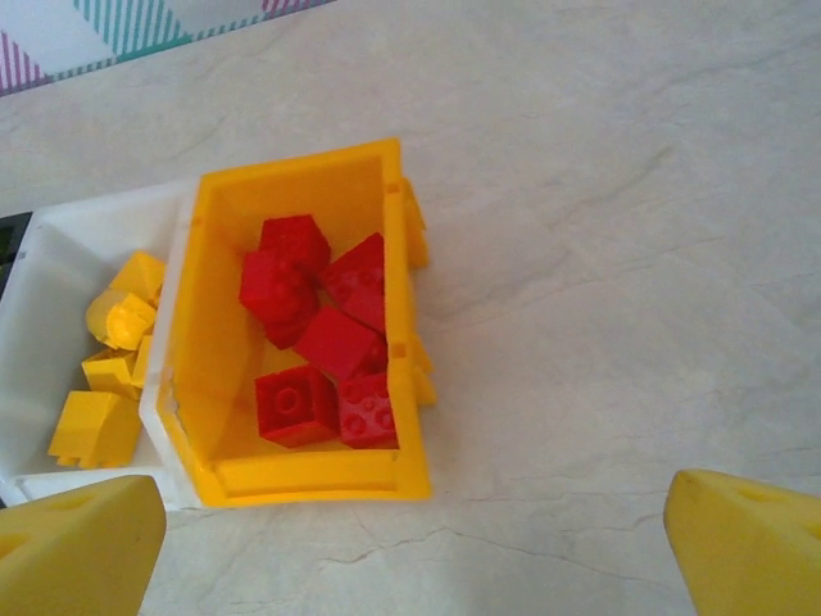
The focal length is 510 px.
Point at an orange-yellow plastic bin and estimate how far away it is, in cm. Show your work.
Pixel: (354, 191)
Endpoints: (283, 161), (296, 499)
Apparent size = √((296 − 283)² + (499 − 161)²) = 338 px
True size ≈ 18.2 cm
Depth = focal length × true size / apparent size = 510 × 18.2 / 338 = 27.5 cm
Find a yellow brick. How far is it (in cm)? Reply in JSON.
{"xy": [98, 426], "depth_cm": 29.1}
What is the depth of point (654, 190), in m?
0.306
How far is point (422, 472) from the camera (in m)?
0.228
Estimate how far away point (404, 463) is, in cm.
22.8
